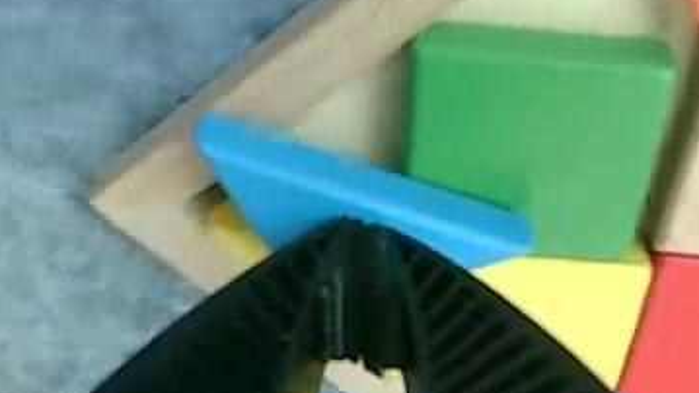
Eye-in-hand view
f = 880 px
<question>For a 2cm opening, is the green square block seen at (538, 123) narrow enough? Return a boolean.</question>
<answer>false</answer>
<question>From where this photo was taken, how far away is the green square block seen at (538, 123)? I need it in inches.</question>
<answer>4.7in</answer>
